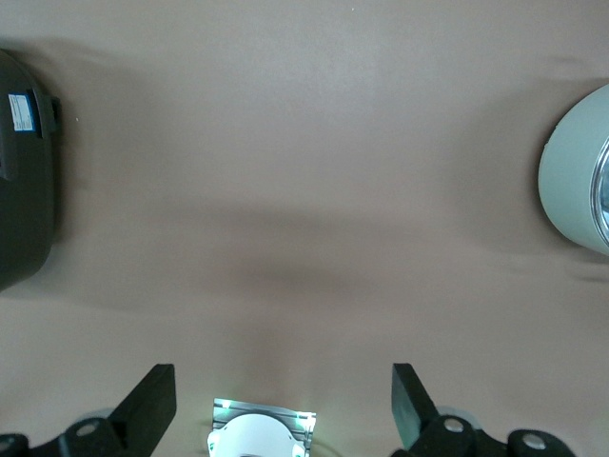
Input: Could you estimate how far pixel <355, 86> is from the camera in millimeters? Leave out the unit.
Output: 528
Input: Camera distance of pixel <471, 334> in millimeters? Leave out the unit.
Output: 642
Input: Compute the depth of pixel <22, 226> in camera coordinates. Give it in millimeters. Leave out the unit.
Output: 494
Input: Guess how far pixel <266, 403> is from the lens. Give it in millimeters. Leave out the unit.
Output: 699
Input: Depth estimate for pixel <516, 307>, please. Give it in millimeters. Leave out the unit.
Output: 624
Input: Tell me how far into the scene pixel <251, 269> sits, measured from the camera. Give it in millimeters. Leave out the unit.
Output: 619
